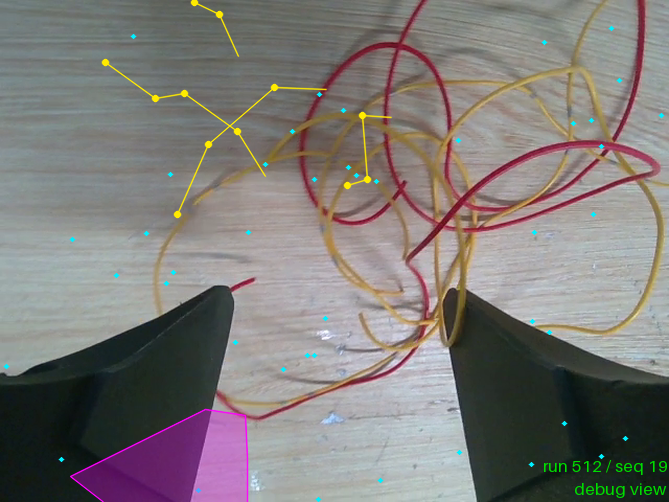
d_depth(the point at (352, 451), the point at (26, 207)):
0.069m
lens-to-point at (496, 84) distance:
0.158m
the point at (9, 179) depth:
0.149m
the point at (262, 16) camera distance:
0.139m
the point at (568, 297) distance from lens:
0.202m
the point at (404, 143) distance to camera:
0.162m
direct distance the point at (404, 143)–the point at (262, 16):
0.069m
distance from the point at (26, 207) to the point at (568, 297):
0.241m
